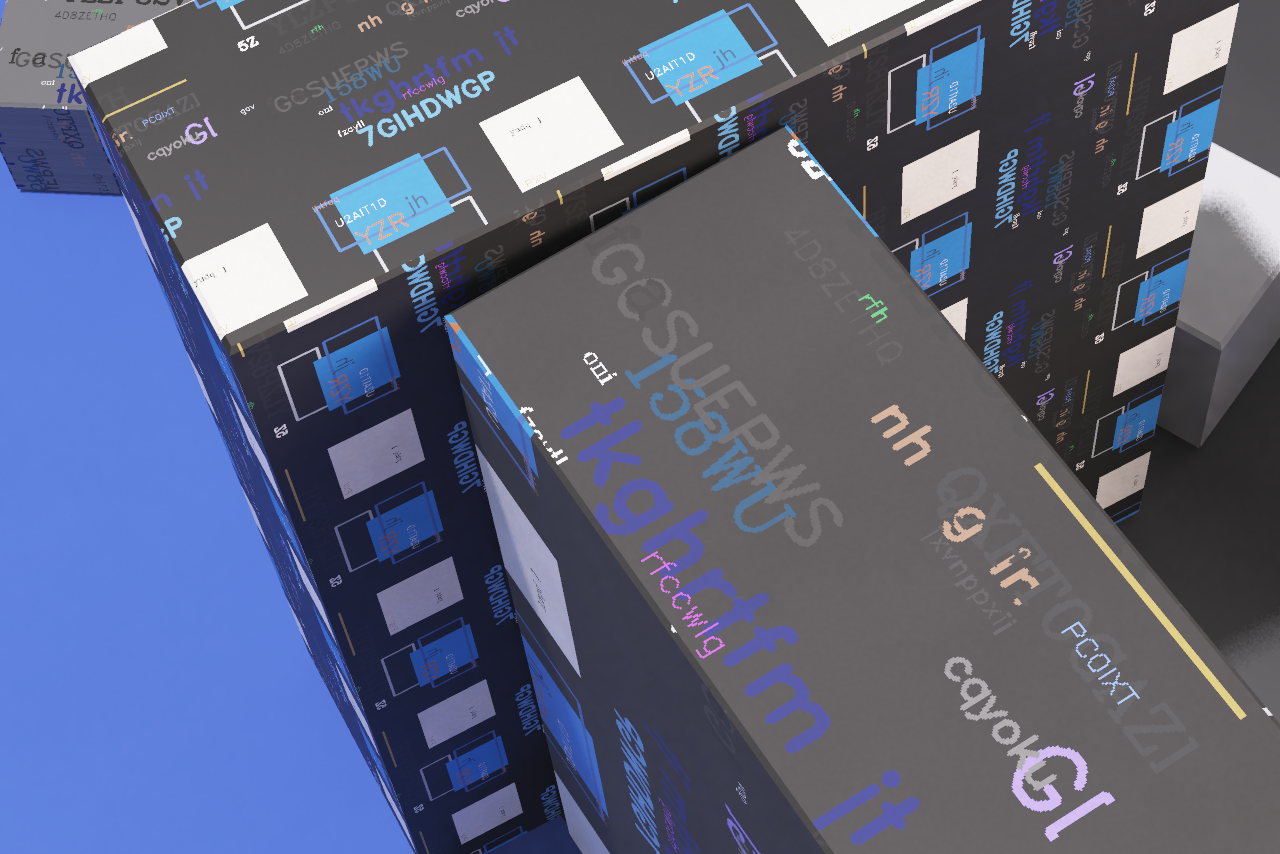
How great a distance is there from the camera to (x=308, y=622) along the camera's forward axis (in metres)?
0.538

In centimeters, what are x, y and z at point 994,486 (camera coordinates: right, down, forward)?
(4.8, 0.8, 37.9)

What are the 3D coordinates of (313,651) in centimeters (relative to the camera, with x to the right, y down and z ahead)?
(-6.8, 4.6, 57.7)

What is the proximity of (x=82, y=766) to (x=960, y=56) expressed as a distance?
27.3 cm

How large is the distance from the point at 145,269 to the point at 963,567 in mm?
329

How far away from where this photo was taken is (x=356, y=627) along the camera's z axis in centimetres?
47.1

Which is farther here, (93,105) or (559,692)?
(559,692)

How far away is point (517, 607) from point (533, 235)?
0.098 m

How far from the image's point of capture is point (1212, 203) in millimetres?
592

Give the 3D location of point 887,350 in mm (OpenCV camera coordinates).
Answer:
(35, -11, 390)

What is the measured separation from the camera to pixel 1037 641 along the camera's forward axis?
36.7cm

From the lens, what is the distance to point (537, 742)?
54.5cm

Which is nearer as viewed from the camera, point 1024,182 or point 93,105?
point 93,105

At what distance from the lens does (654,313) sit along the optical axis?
1.299 ft

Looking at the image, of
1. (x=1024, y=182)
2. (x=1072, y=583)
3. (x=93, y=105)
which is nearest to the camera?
(x=1072, y=583)

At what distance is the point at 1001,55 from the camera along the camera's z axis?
0.427m

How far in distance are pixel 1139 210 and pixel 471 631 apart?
0.457 feet

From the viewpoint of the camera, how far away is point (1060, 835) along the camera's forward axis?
0.354 meters

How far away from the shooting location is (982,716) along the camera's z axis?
1.189 feet

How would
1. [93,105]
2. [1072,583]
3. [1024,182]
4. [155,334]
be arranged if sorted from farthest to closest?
[155,334] → [1024,182] → [93,105] → [1072,583]

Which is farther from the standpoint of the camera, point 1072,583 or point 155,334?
point 155,334

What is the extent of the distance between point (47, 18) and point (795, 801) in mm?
359

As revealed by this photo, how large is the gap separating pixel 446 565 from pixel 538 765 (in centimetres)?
9.7
